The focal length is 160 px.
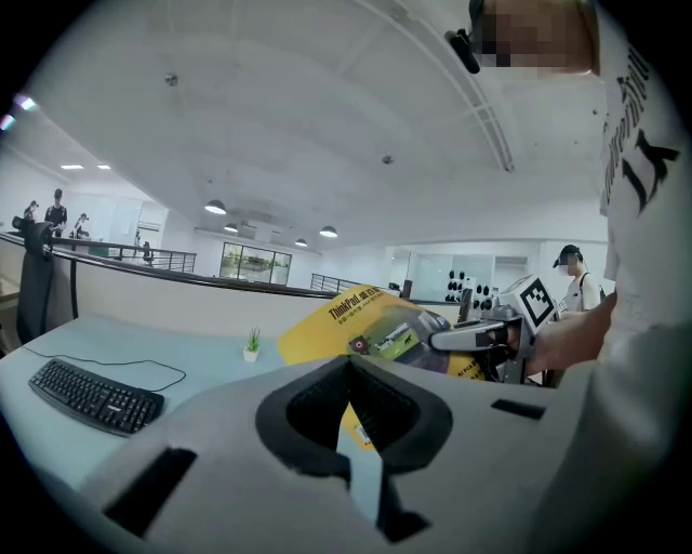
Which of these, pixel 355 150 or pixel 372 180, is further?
pixel 372 180

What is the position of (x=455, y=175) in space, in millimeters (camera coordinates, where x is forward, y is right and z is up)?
(2710, 2314, 2088)

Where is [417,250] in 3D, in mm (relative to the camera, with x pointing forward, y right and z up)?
(5076, 2398, 823)

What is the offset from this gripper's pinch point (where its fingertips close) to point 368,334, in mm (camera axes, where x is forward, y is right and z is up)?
(107, 24, -29)

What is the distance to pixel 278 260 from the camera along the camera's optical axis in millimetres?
5865

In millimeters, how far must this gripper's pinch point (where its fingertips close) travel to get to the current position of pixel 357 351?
110

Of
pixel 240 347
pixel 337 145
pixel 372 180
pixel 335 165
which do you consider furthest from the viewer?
pixel 372 180

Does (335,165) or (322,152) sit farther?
(335,165)

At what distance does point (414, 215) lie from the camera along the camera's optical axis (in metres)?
3.493

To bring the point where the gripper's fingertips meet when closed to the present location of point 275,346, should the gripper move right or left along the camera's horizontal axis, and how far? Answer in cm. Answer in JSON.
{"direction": "left", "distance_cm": 34.3}

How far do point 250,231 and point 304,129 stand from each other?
443.9 cm

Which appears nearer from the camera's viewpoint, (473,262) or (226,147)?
(226,147)

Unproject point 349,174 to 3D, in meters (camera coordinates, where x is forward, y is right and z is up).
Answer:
(3.521, 0.111, 2.402)

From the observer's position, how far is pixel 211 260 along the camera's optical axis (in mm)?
5061

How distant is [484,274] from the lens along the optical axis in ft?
11.857

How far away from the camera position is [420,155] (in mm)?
2511

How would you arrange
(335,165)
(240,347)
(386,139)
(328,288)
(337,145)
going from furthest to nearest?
1. (328,288)
2. (335,165)
3. (337,145)
4. (386,139)
5. (240,347)

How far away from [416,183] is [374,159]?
120.4 cm

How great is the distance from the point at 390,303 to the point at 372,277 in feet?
15.276

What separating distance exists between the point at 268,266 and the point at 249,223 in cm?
175.6

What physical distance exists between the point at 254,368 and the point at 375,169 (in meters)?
3.948

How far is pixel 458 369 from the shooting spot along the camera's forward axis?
183 millimetres

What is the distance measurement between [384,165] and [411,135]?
0.937 m

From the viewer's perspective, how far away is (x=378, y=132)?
2211mm

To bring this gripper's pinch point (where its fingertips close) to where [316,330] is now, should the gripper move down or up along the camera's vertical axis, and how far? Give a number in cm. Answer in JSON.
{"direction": "down", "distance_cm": 3.0}

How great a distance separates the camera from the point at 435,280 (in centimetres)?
483.3

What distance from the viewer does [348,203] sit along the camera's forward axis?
16.039ft
